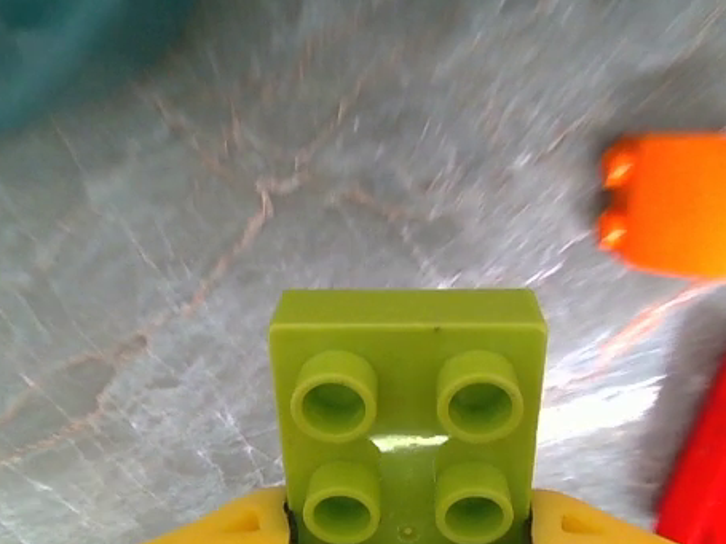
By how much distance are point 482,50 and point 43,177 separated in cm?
11.8

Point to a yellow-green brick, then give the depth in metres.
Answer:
(407,421), 0.075 metres

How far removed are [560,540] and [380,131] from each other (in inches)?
4.48

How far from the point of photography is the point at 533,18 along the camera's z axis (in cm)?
15.3

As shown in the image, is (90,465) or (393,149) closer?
(393,149)

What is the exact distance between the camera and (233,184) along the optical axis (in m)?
0.17

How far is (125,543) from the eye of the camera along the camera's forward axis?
19.4 cm

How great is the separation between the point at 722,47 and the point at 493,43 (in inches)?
2.24

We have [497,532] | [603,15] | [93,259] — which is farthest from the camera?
[93,259]

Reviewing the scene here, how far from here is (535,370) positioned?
7.1 centimetres

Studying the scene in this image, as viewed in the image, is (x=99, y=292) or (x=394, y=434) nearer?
(x=394, y=434)

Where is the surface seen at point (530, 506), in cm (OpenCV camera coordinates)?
(2.2, 3.1, 8.1)

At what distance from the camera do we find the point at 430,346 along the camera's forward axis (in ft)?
0.23

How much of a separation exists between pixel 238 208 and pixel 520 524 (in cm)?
11.5

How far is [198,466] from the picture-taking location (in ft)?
0.61

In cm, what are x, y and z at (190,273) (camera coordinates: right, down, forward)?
(-4.6, 0.1, 17.3)

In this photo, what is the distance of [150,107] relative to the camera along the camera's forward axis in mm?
164

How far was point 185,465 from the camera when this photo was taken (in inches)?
7.36
